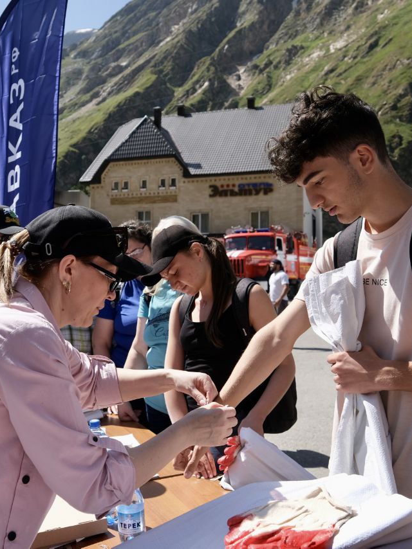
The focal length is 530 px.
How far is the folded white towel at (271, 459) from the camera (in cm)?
189.2
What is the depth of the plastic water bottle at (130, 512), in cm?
204.9
